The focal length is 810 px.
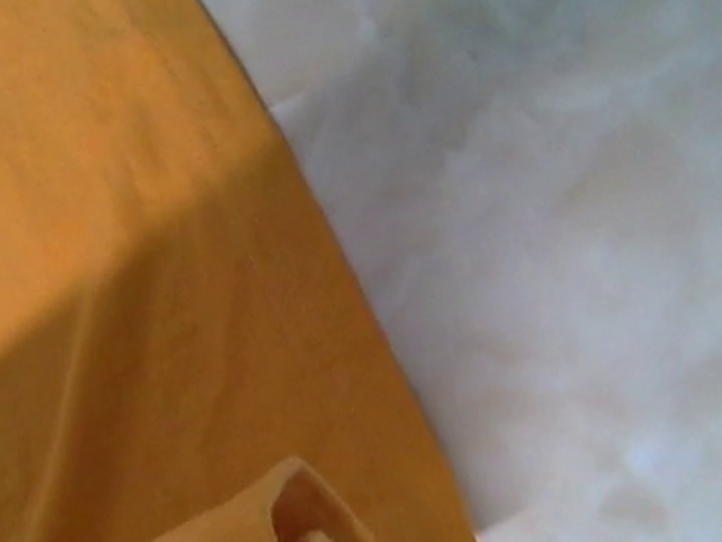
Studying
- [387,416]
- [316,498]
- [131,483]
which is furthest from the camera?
[131,483]

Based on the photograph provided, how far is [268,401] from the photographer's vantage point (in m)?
0.208

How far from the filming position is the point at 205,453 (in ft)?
0.700

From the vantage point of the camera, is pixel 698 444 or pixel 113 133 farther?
pixel 113 133

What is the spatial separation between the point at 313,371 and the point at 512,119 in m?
0.077

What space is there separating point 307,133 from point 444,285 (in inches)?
2.03

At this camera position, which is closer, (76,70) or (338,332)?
(338,332)

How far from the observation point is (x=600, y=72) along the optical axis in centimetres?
18.4

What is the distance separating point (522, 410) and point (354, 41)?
9.7 cm

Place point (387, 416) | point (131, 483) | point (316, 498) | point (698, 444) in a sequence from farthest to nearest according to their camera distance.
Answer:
point (131, 483) > point (387, 416) > point (698, 444) > point (316, 498)

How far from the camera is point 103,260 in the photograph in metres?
0.223

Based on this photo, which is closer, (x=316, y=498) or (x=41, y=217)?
(x=316, y=498)

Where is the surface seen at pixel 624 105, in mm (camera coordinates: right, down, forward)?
(57, -36, 182)

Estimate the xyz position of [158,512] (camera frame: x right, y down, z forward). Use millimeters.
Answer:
(-57, 68, 218)

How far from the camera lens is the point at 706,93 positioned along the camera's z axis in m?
0.177

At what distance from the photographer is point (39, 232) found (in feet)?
0.755

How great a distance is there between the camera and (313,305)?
204 millimetres

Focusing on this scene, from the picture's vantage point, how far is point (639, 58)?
18.1 cm

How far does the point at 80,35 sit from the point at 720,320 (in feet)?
0.592

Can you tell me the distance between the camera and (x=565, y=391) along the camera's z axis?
0.186 meters

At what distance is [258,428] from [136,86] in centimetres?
9.9

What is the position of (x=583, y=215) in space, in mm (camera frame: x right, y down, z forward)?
(49, -12, 185)
